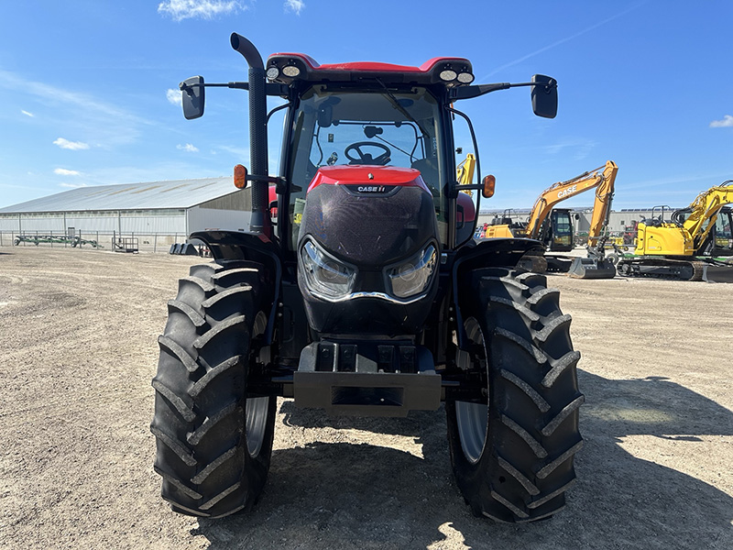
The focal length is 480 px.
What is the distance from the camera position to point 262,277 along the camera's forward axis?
294cm

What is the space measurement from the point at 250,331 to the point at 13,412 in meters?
3.02

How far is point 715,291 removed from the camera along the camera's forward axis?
13570 mm

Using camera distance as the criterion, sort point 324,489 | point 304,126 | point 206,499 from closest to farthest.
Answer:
point 206,499, point 324,489, point 304,126

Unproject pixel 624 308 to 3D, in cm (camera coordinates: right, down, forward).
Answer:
(562, 73, 1052)

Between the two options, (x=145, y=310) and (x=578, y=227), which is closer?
(x=145, y=310)

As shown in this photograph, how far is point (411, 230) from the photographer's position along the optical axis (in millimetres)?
2455

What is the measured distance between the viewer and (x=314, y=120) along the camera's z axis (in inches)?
137

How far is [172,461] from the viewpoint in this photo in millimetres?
2273

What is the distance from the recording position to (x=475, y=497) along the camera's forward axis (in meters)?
2.57

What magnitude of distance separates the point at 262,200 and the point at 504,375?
1968 millimetres

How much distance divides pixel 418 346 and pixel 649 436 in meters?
2.61

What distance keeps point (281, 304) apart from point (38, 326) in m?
6.19

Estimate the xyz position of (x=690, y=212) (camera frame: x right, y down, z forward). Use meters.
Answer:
(11.60, -2.25, 17.30)

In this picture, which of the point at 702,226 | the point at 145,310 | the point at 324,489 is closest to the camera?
the point at 324,489

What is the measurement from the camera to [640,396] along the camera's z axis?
490cm

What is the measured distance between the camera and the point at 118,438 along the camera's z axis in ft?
12.0

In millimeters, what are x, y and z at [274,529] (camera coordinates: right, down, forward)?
(-485, 1338, 2541)

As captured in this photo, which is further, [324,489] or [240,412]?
[324,489]

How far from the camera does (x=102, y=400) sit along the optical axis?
444 cm

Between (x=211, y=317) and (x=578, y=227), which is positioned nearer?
(x=211, y=317)

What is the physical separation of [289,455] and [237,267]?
1452 mm

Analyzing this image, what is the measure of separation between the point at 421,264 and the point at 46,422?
344cm
